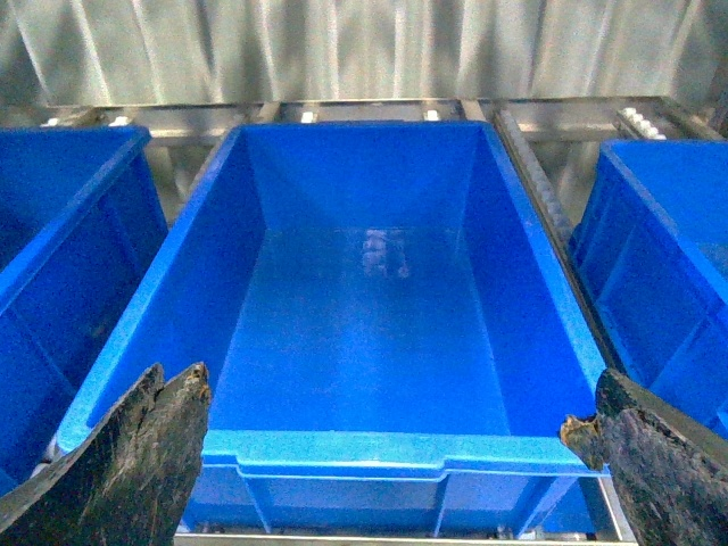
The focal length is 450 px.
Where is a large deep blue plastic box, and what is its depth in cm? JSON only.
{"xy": [365, 284], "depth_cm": 64.5}
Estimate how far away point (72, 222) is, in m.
0.45
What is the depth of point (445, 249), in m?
0.70
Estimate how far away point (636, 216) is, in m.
0.49
